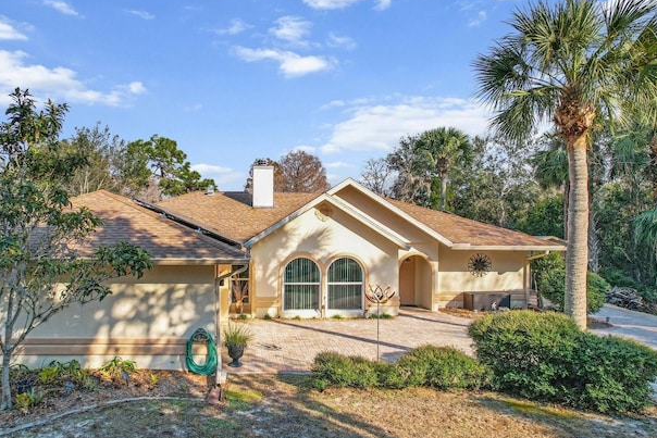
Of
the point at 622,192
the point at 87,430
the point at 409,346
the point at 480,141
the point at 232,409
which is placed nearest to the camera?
the point at 87,430

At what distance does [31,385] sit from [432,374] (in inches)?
285

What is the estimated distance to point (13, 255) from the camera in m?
6.42

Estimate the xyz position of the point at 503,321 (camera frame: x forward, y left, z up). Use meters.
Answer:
(8.63, -3.45, -2.02)

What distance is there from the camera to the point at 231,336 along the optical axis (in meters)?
9.77

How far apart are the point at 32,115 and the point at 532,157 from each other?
112ft

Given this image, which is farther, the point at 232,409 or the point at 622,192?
the point at 622,192

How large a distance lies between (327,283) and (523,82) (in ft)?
30.6

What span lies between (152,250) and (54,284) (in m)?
2.15

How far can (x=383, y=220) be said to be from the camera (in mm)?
18413

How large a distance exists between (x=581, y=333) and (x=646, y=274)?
2286cm

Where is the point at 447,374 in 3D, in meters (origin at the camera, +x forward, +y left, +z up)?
(8.44, -2.31, -3.01)

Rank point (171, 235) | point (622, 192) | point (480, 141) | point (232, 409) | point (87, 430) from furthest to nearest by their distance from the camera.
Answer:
point (480, 141) → point (622, 192) → point (171, 235) → point (232, 409) → point (87, 430)

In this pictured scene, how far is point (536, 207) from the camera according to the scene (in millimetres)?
33273

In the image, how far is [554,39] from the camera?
9046 millimetres

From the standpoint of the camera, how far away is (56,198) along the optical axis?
6878 millimetres

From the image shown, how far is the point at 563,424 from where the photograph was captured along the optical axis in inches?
282

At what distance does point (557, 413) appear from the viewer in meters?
7.66

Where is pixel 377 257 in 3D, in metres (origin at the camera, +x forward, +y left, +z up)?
(16.38, -1.86, -1.44)

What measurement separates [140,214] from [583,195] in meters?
10.4

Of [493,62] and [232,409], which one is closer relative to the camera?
[232,409]

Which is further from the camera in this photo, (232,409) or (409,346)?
(409,346)

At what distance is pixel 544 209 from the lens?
31441mm
